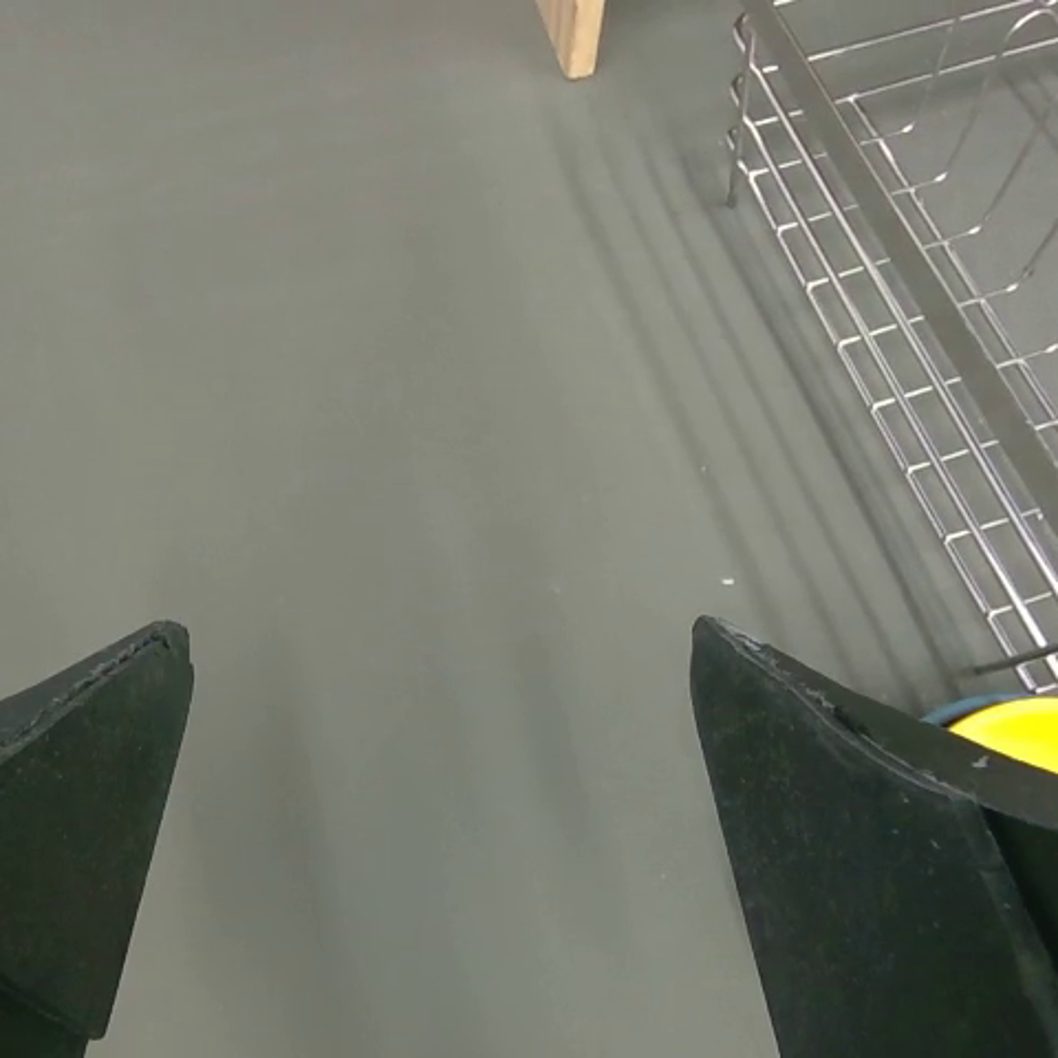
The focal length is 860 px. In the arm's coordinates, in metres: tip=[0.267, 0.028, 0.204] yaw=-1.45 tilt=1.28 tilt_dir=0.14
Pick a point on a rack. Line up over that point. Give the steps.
Rack: pixel (931, 153)
Spot straight below the gripper: (476, 780)
Gap right in the image ≈ 0.222 m
Gap up in the image ≈ 0.287 m
Image right, in the arm's axes = (cos(yaw), sin(yaw)) = (cos(-1.45), sin(-1.45)) = (0.121, -0.993)
Image up, in the arm's axes = (-sin(yaw), cos(yaw)) = (0.993, 0.121)
Move = gap right × image right + gap up × image up = 0.222 × (0.121, -0.993) + 0.287 × (0.993, 0.121) = (0.312, -0.186) m
Target = tip + move = (0.267, 0.028) + (0.312, -0.186) = (0.579, -0.158) m
Length of the move = √(0.312² + (-0.186)²) = 0.363 m
Lined up to begin with (within 0.02 m)? 0.363 ≥ 0.02, so no
